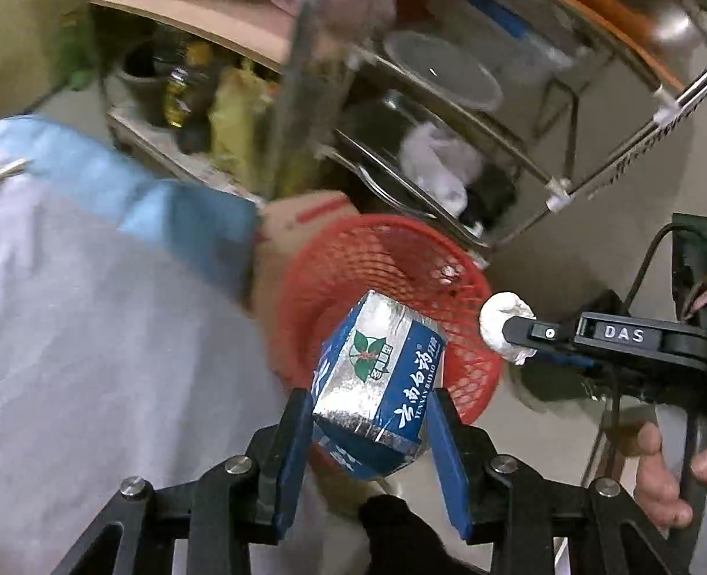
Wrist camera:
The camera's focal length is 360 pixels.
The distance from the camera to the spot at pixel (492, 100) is 0.400m.
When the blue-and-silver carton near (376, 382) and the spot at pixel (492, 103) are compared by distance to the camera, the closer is the blue-and-silver carton near (376, 382).
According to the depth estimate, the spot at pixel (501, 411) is 0.980m from the camera.
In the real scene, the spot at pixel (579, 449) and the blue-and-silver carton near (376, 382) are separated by 1.336m, point to point.
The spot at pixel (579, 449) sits 1.017m from the camera.
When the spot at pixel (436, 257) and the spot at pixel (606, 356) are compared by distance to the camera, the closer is the spot at pixel (606, 356).
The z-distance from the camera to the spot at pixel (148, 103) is 0.656m.
